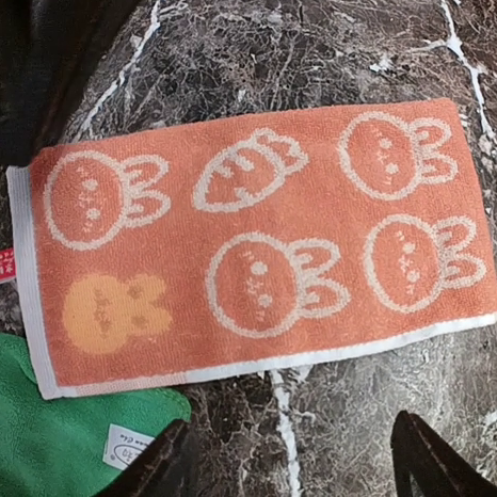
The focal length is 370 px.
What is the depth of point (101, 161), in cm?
17.4
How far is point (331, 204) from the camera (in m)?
0.181
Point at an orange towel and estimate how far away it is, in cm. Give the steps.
Pixel: (228, 246)
Edge pixels: (231, 119), (271, 368)
Size in the image = √((271 - 231)² + (368 - 119)²) = 252 px
Real size ≈ 12.7 cm
Depth = focal length · real size / size in the image = 370 · 12.7 / 252 = 18.6 cm
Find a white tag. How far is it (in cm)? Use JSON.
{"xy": [124, 446], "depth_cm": 15.8}
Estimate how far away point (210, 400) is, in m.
0.172
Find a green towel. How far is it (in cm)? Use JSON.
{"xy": [22, 444], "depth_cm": 14.1}
